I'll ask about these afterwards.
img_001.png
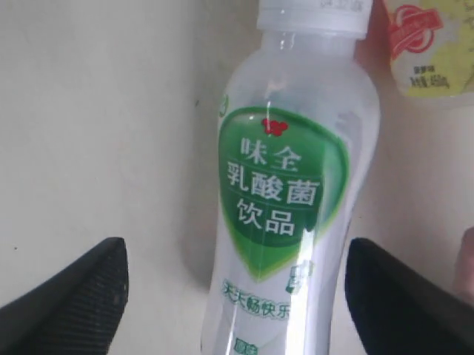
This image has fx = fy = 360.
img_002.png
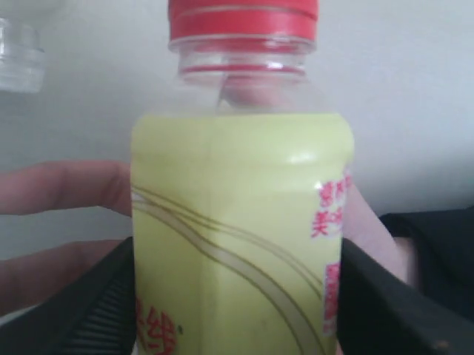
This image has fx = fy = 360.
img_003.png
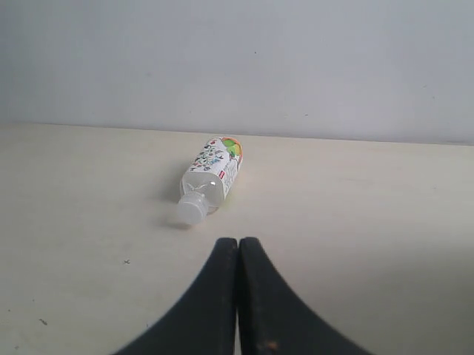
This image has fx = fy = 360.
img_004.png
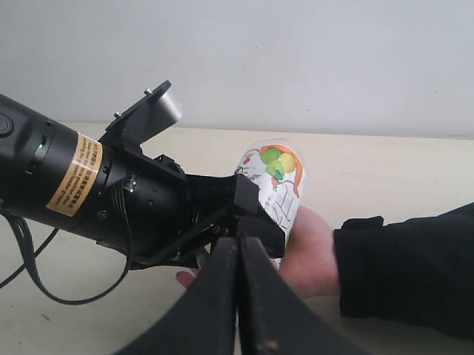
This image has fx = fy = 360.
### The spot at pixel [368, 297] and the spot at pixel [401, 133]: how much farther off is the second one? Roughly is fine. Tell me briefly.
Estimated 372 mm.

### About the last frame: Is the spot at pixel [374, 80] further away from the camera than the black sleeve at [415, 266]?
yes

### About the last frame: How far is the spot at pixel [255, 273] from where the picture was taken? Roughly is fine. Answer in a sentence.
The spot at pixel [255, 273] sits about 92 mm away.

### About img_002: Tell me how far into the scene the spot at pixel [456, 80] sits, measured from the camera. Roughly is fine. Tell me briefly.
202 mm, roughly.

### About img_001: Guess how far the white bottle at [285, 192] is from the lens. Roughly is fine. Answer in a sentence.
The depth is 129 mm.

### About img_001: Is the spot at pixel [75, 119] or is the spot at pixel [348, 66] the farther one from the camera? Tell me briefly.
The spot at pixel [75, 119].

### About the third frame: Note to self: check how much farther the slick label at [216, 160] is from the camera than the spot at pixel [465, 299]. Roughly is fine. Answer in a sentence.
It's 173 mm deeper.

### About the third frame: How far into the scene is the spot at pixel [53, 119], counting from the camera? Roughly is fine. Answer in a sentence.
It's roughly 913 mm from the lens.

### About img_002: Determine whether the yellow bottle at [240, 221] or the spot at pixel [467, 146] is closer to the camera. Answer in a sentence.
The yellow bottle at [240, 221] sits closer.

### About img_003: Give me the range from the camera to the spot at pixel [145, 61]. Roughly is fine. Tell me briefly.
Around 747 mm.

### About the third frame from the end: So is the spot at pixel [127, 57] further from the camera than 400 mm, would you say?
no

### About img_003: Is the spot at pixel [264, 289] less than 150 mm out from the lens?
yes

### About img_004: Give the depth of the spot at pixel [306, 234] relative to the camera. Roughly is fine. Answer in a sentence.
I'd estimate 319 mm.

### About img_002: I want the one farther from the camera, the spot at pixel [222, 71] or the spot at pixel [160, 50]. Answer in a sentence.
The spot at pixel [160, 50] is the farther one.

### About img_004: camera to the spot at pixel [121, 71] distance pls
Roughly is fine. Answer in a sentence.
It's 781 mm away.

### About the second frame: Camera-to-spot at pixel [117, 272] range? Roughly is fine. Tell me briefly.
92 mm, roughly.

